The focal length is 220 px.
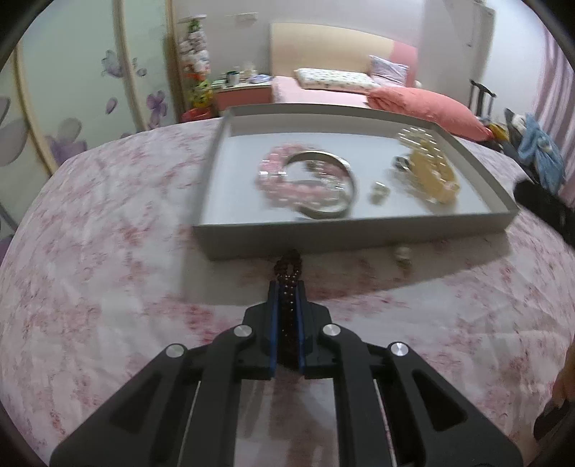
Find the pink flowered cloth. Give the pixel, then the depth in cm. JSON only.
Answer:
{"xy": [108, 252], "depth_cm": 14.1}

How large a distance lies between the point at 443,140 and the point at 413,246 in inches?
9.99

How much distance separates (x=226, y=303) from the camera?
124 millimetres

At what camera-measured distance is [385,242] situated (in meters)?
0.143

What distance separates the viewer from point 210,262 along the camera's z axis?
14.1cm

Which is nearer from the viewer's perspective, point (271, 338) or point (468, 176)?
point (271, 338)

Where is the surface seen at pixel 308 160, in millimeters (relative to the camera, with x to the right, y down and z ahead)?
(21, -72, 207)

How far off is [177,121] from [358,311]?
2.145m

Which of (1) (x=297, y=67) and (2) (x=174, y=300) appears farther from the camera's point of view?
(1) (x=297, y=67)

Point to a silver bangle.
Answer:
[341, 213]

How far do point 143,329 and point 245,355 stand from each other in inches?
3.35

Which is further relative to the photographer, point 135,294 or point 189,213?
point 189,213

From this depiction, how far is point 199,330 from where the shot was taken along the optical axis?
0.367 ft

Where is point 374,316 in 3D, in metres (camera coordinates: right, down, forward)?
(0.053, 0.050, 0.120)

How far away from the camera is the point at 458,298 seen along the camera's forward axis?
0.123m

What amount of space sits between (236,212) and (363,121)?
224 millimetres

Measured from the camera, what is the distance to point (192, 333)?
0.110 metres

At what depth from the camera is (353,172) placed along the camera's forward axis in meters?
0.208

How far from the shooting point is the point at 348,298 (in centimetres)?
12.7
